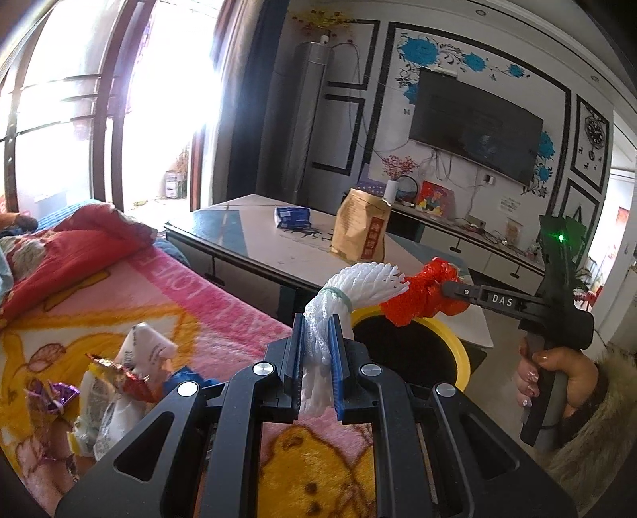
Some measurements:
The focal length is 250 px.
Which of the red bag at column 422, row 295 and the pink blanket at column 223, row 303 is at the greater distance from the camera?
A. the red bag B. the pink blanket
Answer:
B. the pink blanket
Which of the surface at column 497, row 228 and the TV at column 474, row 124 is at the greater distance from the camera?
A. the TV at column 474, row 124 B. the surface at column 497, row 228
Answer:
B. the surface at column 497, row 228
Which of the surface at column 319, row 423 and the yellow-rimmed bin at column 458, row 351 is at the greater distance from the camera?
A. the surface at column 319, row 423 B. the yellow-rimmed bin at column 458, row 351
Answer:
B. the yellow-rimmed bin at column 458, row 351
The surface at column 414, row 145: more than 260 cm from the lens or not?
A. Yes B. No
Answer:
B. No
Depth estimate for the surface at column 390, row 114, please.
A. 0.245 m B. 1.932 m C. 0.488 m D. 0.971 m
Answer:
B. 1.932 m
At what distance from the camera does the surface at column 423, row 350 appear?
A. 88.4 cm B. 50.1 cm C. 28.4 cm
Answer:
B. 50.1 cm
